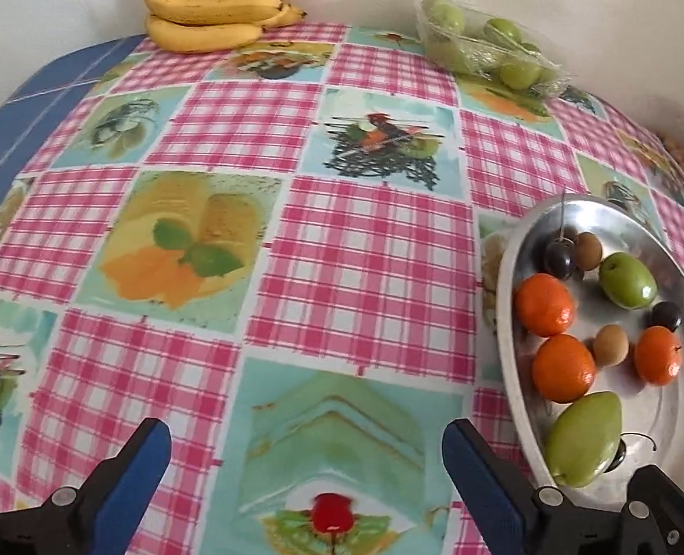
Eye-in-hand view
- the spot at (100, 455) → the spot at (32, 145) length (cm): 36.1
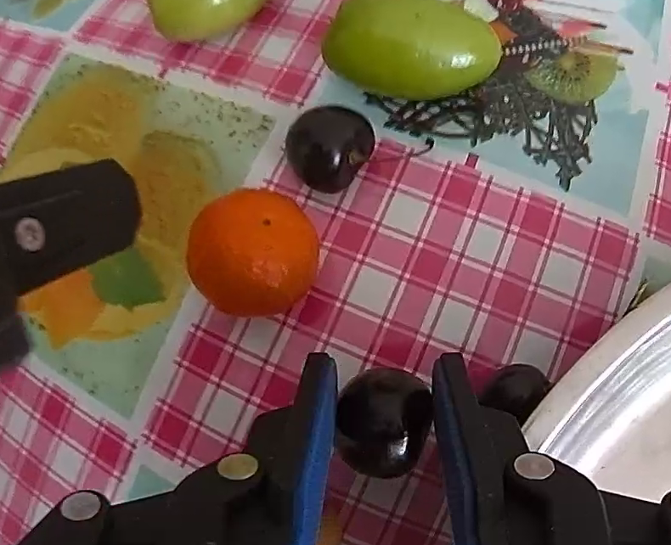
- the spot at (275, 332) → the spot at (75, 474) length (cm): 8.8
